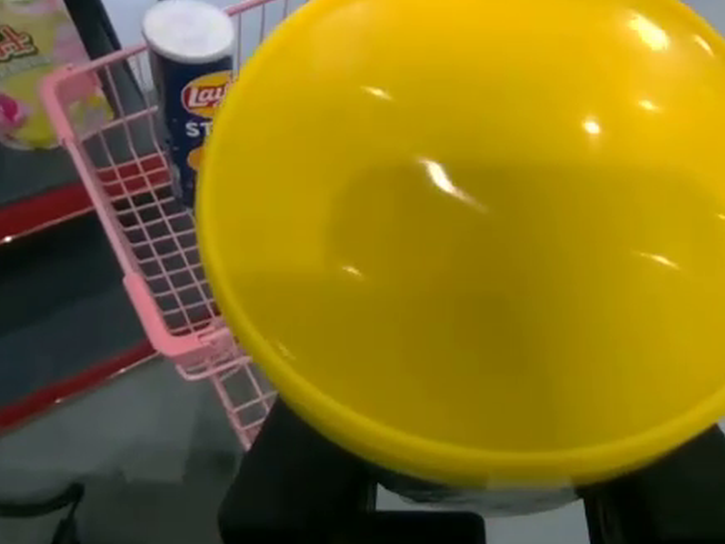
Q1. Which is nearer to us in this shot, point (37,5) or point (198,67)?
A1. Point (198,67)

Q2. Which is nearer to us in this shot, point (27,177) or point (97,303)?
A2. Point (27,177)

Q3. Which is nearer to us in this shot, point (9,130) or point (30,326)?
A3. Point (9,130)

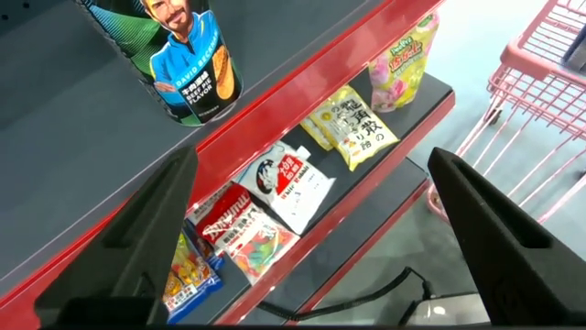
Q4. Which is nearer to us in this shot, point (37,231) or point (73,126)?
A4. Point (37,231)

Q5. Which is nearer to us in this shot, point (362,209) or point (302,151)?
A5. Point (302,151)

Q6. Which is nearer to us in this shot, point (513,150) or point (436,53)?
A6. Point (513,150)

